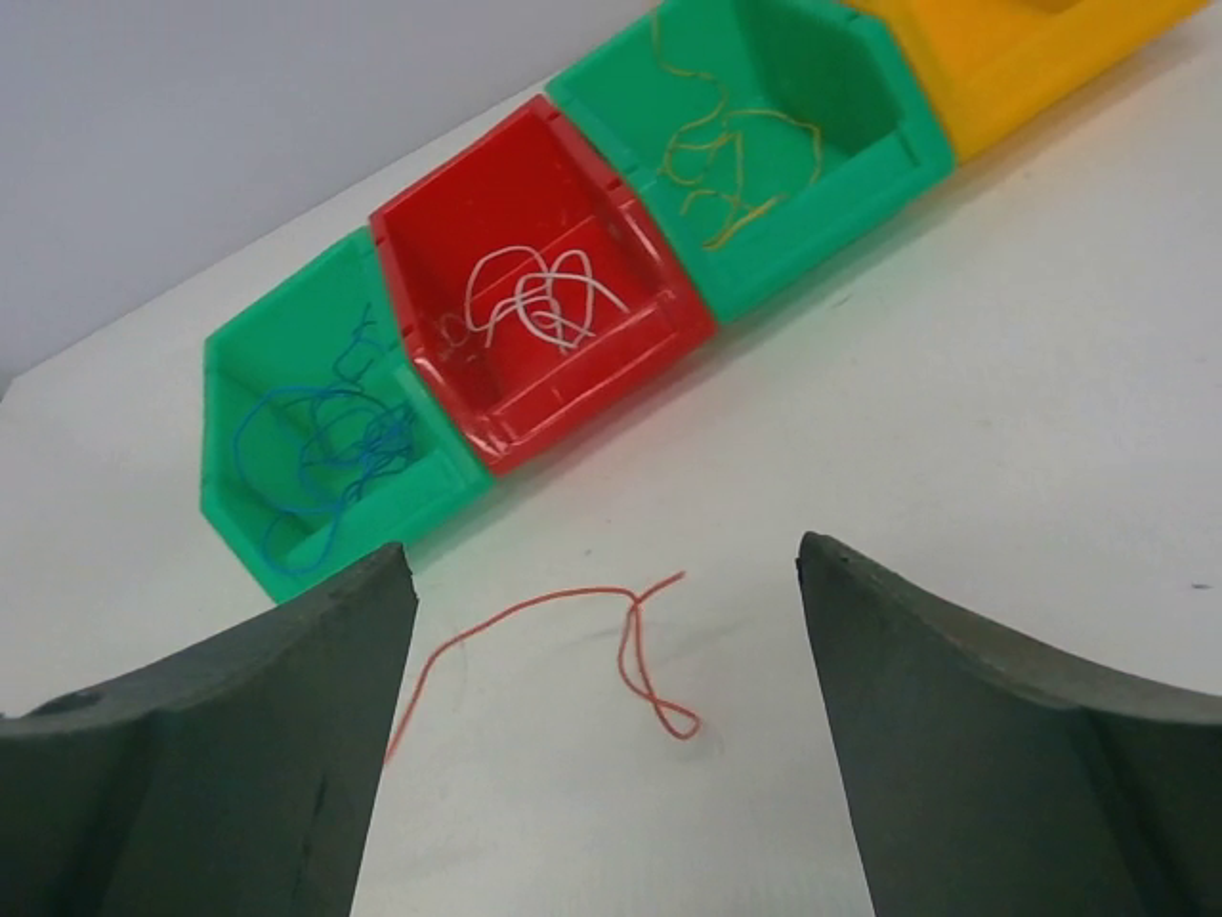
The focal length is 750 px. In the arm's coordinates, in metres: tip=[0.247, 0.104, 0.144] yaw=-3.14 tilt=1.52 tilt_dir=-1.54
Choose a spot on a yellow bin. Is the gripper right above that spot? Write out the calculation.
Yellow bin: at (995, 62)
Going straight down, the gripper lands at: (791, 736)
Gap right in the picture ≈ 0.135 m
Gap up in the picture ≈ 0.244 m
Picture right, in the arm's axes = (cos(yaw), sin(yaw)) = (cos(-3.14), sin(-3.14)) = (-1.000, -0.002)
Picture up, in the arm's axes = (-sin(yaw), cos(yaw)) = (0.002, -1.000)
Move = gap right × picture right + gap up × picture up = 0.135 × (-1.000, -0.002) + 0.244 × (0.002, -1.000) = (-0.135, -0.244) m
Target = tip + move = (0.247, 0.104) + (-0.135, -0.244) = (0.112, -0.140) m
Distance to move = √((-0.135)² + (-0.244)²) = 0.279 m
Lined up (within 0.02 m)? 0.279 ≥ 0.02, so no
